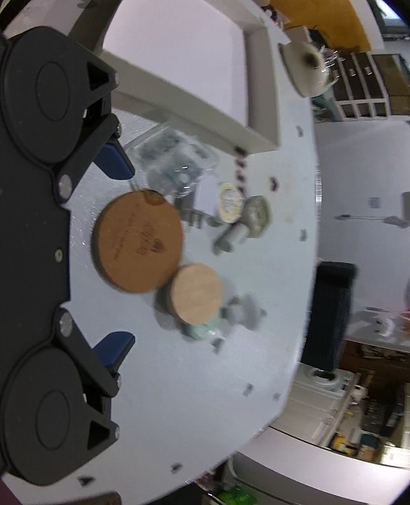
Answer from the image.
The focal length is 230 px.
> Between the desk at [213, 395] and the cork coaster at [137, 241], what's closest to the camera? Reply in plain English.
The cork coaster is the nearer one.
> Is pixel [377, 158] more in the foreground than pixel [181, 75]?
no
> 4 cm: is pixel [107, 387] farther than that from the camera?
yes
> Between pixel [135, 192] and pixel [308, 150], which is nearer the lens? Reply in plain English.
Pixel [135, 192], by the look of it.
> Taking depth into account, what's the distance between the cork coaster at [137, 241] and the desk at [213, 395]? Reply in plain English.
About 27.4 cm.
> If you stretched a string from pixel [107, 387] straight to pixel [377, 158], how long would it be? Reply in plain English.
approx 133.2 cm
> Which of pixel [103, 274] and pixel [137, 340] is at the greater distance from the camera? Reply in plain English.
Pixel [137, 340], it's more distant.
